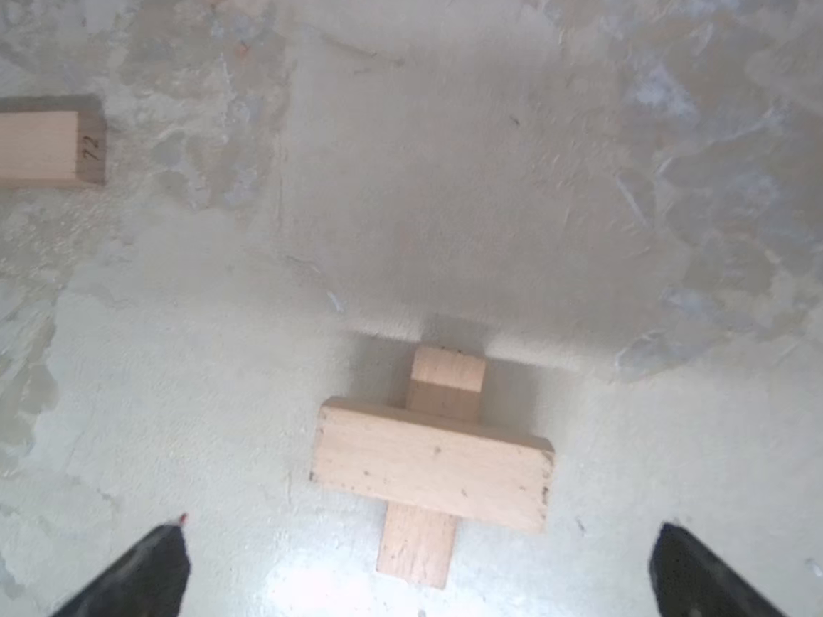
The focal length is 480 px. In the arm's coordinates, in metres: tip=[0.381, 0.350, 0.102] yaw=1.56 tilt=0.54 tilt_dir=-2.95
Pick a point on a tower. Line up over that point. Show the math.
Tower: pixel (432, 465)
Going straight down, the gripper lands at: (438, 472)
Gap right in the picture ≈ -0.002 m
Gap up in the picture ≈ 0.002 m
Picture right, in the arm's axes = (cos(yaw), sin(yaw)) = (cos(1.56), sin(1.56)) = (0.011, 1.000)
Picture up, in the arm's axes = (-sin(yaw), cos(yaw)) = (-1.000, 0.011)
Move = gap right × picture right + gap up × picture up = -0.002 × (0.011, 1.000) + 0.002 × (-1.000, 0.011) = (-0.002, -0.002) m
Goal = tip + move = (0.381, 0.350) + (-0.002, -0.002) = (0.379, 0.348) m
Length of the move = √((-0.002)² + (-0.002)²) = 0.003 m
Lined up already (within 0.02 m)? 0.003 < 0.02, so yes
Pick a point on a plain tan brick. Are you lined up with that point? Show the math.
Plain tan brick: pixel (0, 149)
Going straight down, the gripper lands at: (438, 472)
Gap right in the picture ≈ -0.170 m
Gap up in the picture ≈ 0.107 m
Picture right, in the arm's axes = (cos(yaw), sin(yaw)) = (cos(1.56), sin(1.56)) = (0.011, 1.000)
Picture up, in the arm's axes = (-sin(yaw), cos(yaw)) = (-1.000, 0.011)
Move = gap right × picture right + gap up × picture up = -0.170 × (0.011, 1.000) + 0.107 × (-1.000, 0.011) = (-0.109, -0.169) m
Goal = tip + move = (0.381, 0.350) + (-0.109, -0.169) = (0.272, 0.181) m
Length of the move = √((-0.109)² + (-0.169)²) = 0.201 m
Lined up (within 0.02 m)? 0.201 ≥ 0.02, so no
